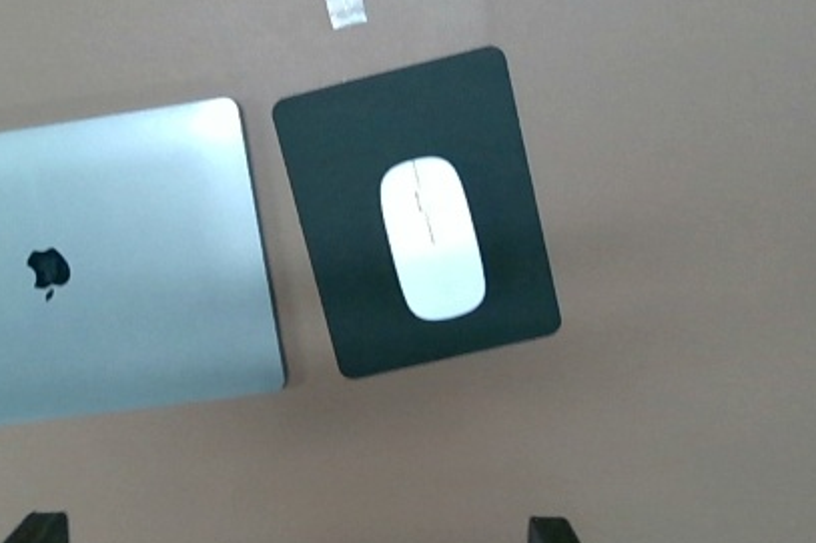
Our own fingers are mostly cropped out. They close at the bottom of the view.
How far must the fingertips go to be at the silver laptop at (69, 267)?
0.432 metres
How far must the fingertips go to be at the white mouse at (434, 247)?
0.392 metres
